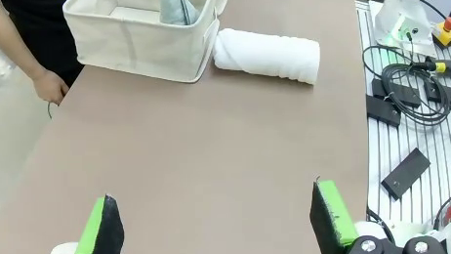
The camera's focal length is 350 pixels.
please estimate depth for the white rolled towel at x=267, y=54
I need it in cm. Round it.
Close to 66 cm.
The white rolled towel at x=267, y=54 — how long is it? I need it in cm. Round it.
Looks like 21 cm.
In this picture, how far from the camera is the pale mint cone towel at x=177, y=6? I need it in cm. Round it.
That's 60 cm.
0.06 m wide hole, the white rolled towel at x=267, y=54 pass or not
No
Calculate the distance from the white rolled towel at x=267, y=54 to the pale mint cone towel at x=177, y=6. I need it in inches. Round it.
Approximately 8 in.
